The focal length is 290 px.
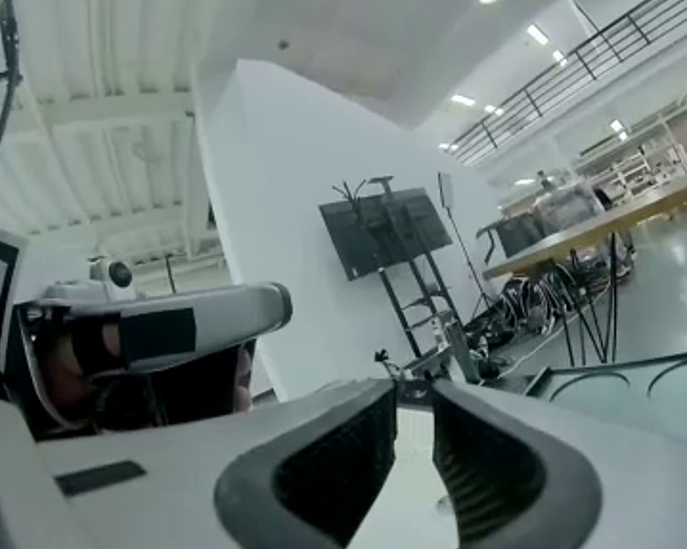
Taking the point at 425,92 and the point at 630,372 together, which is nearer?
the point at 630,372

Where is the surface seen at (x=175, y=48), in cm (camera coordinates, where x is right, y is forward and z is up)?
(-110.9, 141.0, 130.6)

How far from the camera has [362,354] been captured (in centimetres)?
227.0

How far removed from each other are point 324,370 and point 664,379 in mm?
1236

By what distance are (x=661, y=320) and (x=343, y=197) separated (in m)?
2.658

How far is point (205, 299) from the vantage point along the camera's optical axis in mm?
136

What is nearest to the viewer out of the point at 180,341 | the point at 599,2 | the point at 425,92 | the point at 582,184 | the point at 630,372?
the point at 180,341

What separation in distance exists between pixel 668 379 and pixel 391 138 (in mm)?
3654

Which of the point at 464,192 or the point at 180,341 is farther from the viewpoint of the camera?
the point at 464,192

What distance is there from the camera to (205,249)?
421.6 cm

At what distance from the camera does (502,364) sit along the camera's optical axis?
70.02 inches

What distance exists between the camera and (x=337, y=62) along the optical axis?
4.925 metres

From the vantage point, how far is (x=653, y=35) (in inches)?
81.27

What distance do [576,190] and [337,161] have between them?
7.554ft

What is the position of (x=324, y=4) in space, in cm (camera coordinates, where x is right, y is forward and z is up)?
(-55.7, 361.0, 429.5)

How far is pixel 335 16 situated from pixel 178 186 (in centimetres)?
386.9

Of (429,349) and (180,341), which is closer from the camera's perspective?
(180,341)

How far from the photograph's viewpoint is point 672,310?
1.069 m

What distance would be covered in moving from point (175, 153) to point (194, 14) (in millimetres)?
1333

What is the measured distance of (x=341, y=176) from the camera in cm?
272.2

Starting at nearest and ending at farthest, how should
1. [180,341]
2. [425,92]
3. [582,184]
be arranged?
1. [180,341]
2. [582,184]
3. [425,92]

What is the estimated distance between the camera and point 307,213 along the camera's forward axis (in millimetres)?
2410

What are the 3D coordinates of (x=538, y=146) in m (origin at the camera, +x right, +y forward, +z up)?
(3.694, 4.387, 2.466)
